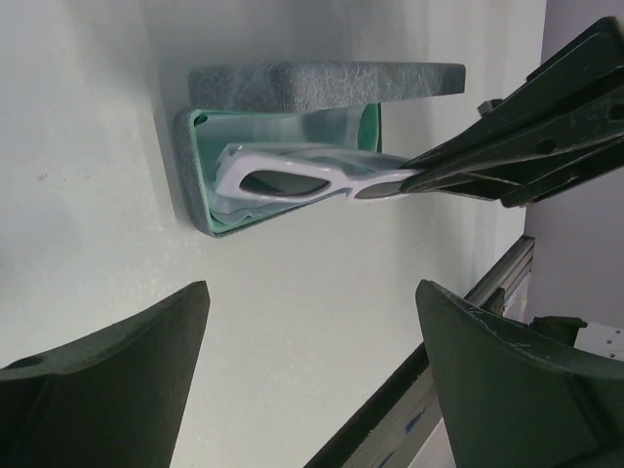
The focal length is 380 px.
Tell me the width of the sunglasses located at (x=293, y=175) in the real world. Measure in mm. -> Around 32 millimeters, I'd say.
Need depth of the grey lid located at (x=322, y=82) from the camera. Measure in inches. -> I'd estimate 5.7 inches.
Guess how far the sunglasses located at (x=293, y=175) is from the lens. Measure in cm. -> It's 20.7 centimeters away.
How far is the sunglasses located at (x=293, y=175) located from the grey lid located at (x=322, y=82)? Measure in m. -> Best guess: 0.069 meters.
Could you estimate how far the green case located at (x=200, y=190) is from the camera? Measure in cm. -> The camera is 19.2 centimeters from the green case located at (x=200, y=190).
